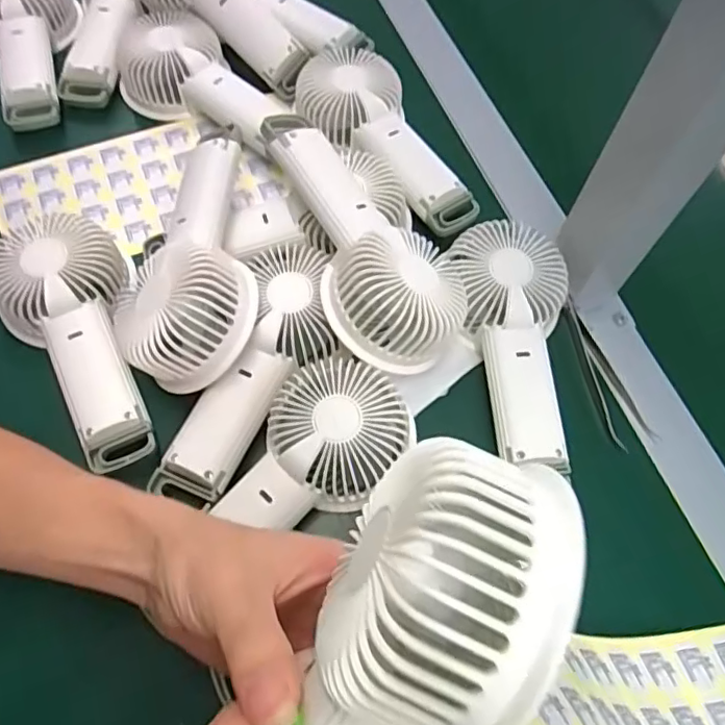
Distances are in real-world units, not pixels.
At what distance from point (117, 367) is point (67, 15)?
0.354 m

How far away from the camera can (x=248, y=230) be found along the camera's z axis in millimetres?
400

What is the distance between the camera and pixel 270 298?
0.364 m

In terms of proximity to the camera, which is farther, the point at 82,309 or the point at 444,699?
the point at 82,309

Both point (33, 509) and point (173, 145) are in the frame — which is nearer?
point (33, 509)

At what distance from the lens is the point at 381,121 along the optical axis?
0.434 m

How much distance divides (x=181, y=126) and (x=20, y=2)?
0.181 m

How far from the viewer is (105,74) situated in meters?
0.467

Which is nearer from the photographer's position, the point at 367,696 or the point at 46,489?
the point at 367,696

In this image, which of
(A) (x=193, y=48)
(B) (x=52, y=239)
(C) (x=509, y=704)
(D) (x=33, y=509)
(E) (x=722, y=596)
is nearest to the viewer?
(C) (x=509, y=704)

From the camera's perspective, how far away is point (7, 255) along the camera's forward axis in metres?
0.370

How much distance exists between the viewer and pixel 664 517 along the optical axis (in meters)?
0.354

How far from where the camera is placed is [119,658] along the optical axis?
0.313 m

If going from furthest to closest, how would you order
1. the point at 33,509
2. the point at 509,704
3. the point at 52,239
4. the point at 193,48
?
the point at 193,48, the point at 52,239, the point at 33,509, the point at 509,704

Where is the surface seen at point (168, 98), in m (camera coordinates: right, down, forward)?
(-0.156, -0.213, 0.477)

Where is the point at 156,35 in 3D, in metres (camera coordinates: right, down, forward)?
(-0.160, -0.254, 0.462)

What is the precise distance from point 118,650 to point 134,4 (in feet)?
1.587

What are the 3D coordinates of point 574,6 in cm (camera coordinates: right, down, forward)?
(40.4, -67.8, 113.0)

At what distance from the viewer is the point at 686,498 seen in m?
0.359

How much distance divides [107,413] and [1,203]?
20.7 centimetres

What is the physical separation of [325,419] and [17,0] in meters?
0.455

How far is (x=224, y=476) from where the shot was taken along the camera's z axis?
13.25 inches

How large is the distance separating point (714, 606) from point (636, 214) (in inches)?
8.90
